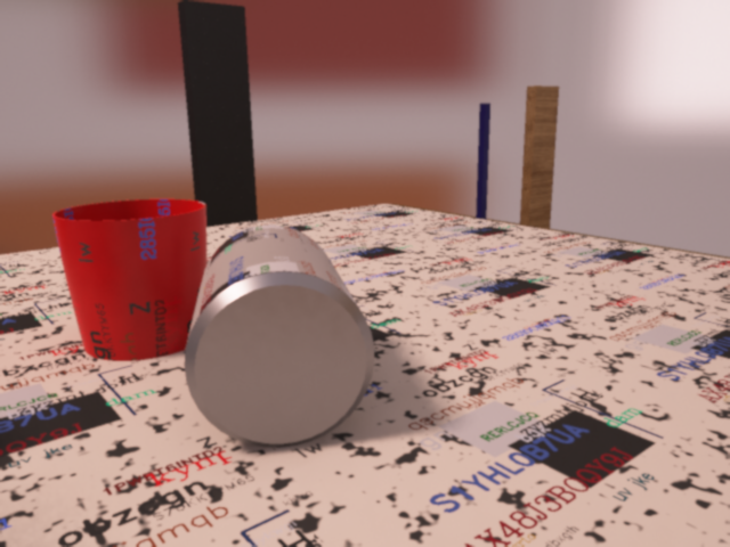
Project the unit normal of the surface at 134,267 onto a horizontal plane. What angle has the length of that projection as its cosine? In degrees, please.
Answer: 4
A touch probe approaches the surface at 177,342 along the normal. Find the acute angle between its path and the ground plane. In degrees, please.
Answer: 6
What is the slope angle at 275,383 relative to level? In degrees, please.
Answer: 90
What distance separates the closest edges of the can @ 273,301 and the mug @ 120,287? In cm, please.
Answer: 1.8
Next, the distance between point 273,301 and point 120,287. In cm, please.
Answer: 13.4
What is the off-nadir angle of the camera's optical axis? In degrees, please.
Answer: 75
